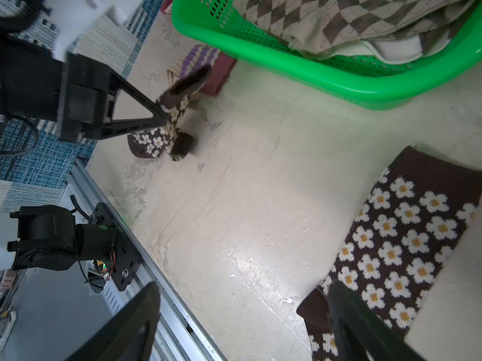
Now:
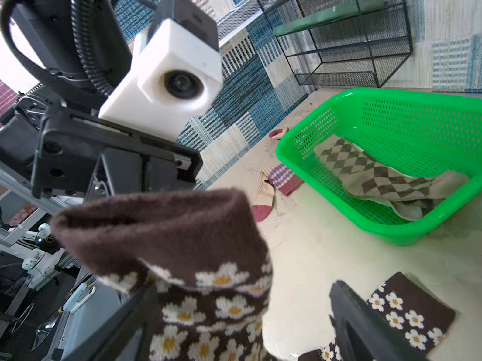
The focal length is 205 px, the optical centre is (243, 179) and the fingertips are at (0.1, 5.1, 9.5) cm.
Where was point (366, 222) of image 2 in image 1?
[354, 82]
